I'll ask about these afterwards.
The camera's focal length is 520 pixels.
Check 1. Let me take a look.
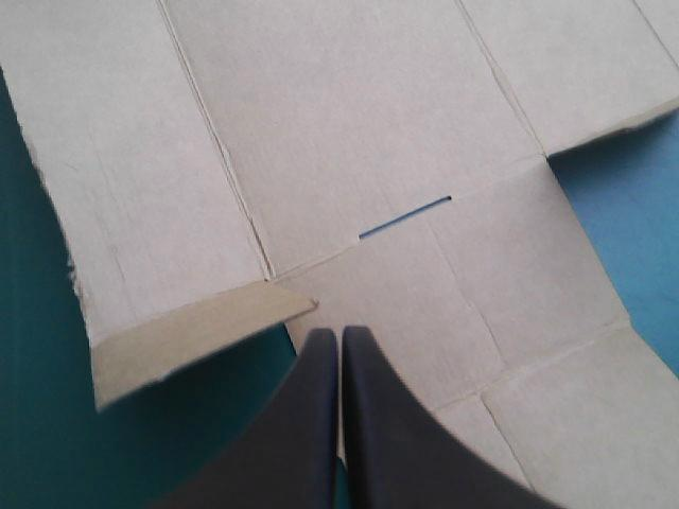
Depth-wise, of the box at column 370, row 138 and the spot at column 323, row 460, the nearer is the spot at column 323, row 460.
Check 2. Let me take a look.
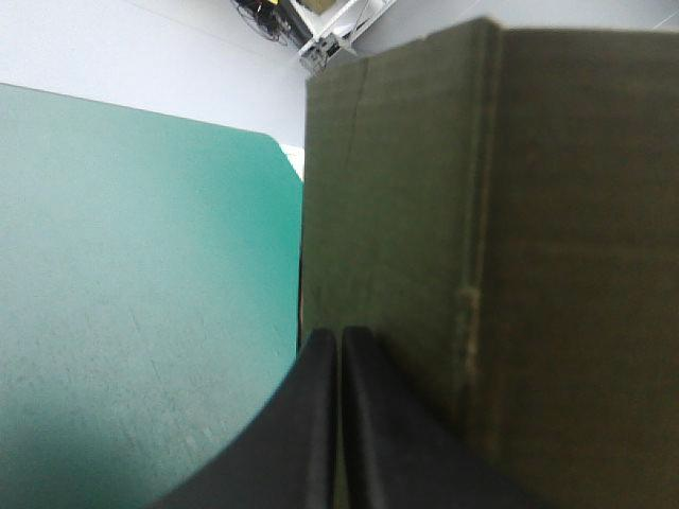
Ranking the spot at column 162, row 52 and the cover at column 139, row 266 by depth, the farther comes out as the spot at column 162, row 52.
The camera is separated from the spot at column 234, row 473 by 2.6 inches.
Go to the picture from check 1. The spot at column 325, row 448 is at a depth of 2.8 inches.
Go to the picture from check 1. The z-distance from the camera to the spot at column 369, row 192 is 12.3 inches.
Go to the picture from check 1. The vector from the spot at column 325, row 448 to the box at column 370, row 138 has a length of 10.3 inches.
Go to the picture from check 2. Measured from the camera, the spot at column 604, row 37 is 2.9 inches away.
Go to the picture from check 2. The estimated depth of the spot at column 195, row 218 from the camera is 24.1 inches.
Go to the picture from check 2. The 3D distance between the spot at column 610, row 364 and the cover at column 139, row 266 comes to 18.8 inches.
